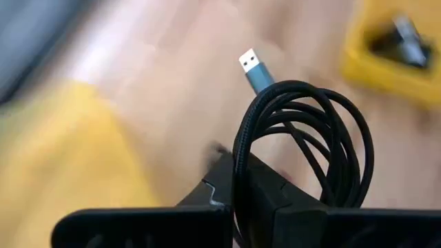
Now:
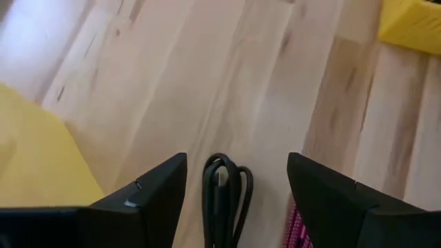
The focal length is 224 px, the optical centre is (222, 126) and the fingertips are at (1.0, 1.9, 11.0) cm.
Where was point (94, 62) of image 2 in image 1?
[131, 75]
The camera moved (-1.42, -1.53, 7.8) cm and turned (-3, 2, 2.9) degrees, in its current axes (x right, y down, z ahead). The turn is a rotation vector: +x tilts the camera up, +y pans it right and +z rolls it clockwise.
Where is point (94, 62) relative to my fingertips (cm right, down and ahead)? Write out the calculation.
In image 1: (131, 75)
Lens distortion: small
With the camera's turn undone = (131, 75) rotated by (3, -2, -2.9) degrees = (118, 67)
Parallax in x = 118 - 94 = 24 px
Pixels from centre = 118 - 222 = -104 px
Depth = (focal length · move right - pixels from centre · move ahead) / parallax = (224 · (-1.42) - (-104) · 7.8) / 24 = (-318.08 - (-811.2)) / 24 = 493.12 / 24 = 20.5 cm
Right of the camera ≈ -11.9 cm
Down from the camera ≈ -5.9 cm
Offset = (right, down, depth) - fingertips = (-11.9, -5.9, 20.5) - (1.0, 1.9, 11.0) = (-12.9, -7.8, 9.5) cm
Would the fingertips close on that exact spot? no
